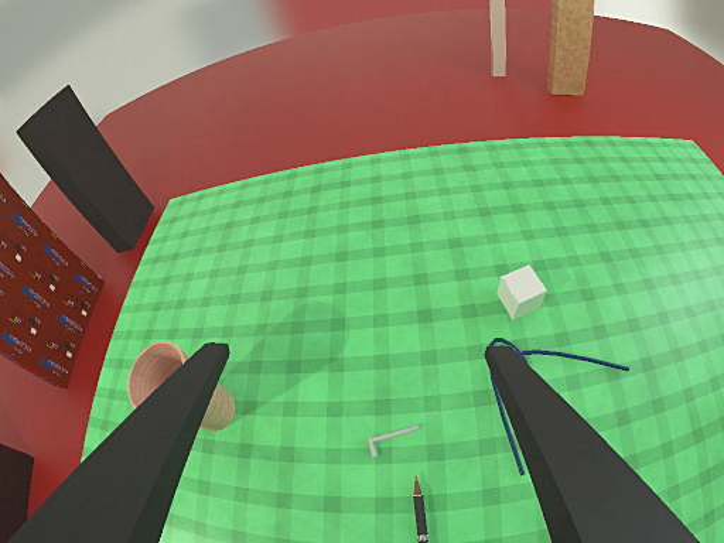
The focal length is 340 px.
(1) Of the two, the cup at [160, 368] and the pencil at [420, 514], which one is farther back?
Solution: The cup.
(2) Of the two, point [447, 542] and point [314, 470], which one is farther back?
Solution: Point [314, 470].
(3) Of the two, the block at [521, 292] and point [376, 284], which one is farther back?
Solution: Point [376, 284].
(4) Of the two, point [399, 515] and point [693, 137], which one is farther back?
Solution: Point [693, 137].
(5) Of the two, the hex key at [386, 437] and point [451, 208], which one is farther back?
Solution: Point [451, 208].
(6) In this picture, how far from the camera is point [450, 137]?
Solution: 156.7 cm.
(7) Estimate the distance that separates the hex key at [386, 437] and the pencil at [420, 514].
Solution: 8.2 cm.
